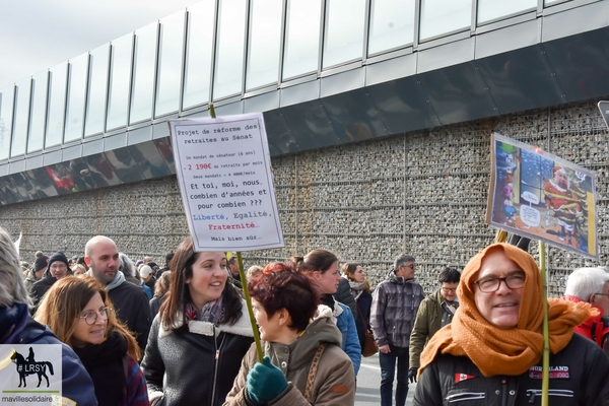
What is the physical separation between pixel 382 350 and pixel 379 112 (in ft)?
24.1

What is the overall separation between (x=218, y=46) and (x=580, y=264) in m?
11.9

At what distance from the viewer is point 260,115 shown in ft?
10.9

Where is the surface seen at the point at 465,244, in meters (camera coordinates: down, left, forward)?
(0.72, -2.81, 14.18)

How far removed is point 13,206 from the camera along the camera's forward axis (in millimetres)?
33406

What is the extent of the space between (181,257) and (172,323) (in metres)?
0.38

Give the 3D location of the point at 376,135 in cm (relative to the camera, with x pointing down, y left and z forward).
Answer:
(-133, -141, 1598)

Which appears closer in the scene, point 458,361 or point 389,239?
point 458,361

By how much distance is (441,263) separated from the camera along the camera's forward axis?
14.6 meters

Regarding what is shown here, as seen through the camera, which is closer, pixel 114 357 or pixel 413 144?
pixel 114 357

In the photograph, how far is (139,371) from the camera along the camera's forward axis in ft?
12.5

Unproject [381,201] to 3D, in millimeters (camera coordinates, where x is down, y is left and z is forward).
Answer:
(-30, -1514, 16062)

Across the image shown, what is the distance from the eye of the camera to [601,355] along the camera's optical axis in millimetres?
3109

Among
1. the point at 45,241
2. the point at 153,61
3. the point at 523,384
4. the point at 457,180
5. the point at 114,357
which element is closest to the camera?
the point at 523,384

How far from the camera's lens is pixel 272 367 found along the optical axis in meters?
3.22

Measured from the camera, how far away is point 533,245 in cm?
1267

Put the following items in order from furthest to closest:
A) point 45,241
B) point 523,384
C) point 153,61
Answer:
1. point 45,241
2. point 153,61
3. point 523,384

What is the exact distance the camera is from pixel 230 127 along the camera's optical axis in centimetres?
330

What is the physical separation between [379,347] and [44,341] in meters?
7.21

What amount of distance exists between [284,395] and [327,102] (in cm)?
1359

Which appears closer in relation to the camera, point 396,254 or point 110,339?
point 110,339

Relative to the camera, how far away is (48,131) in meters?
29.6

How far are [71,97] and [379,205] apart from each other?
16715 millimetres
